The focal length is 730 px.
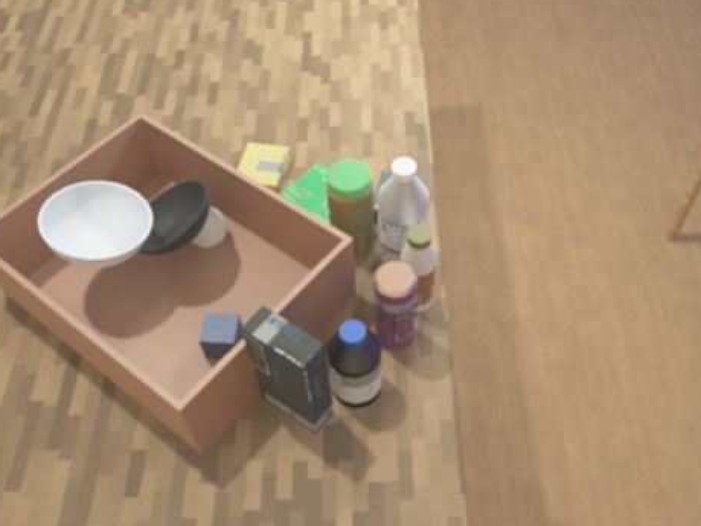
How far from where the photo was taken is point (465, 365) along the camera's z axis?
5.615 ft

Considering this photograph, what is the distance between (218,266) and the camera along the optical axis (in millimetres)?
1062

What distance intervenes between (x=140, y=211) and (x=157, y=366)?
0.697ft

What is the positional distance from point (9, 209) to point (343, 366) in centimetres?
50.2

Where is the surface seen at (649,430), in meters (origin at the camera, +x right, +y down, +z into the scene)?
(0.659, 0.368, 1.591)

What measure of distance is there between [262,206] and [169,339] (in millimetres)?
219

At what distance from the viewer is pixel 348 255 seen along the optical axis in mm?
945

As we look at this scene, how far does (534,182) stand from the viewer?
2054 millimetres

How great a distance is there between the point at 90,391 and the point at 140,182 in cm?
35.4

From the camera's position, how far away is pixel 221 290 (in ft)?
3.398

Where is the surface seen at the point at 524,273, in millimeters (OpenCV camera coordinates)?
(446, 27, 1864)

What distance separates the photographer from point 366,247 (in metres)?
1.056

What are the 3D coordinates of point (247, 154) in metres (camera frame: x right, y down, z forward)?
(-0.161, -0.170, 1.165)

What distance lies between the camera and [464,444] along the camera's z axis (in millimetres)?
1592

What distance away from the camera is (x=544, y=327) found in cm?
176.5

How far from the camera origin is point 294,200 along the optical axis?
1109 mm
